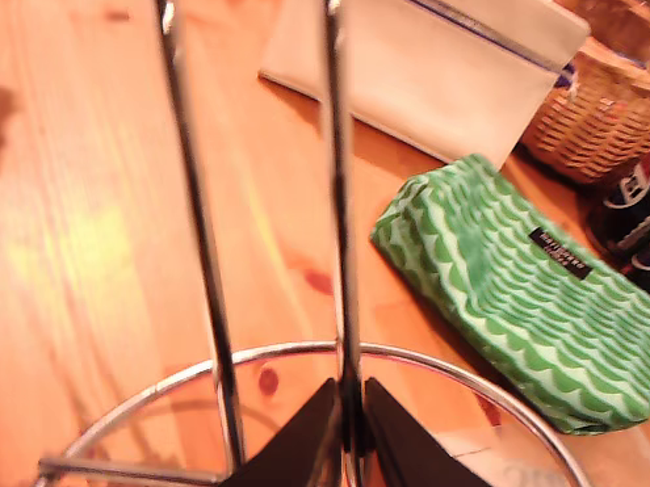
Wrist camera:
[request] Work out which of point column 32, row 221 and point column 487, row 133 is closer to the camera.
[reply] point column 32, row 221
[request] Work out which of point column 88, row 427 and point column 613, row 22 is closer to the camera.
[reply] point column 88, row 427
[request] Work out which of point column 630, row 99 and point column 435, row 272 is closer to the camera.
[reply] point column 435, row 272
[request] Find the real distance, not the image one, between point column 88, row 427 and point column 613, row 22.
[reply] 63.0 cm
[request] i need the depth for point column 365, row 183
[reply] 47.1 cm
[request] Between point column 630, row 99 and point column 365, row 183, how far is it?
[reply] 23.1 cm
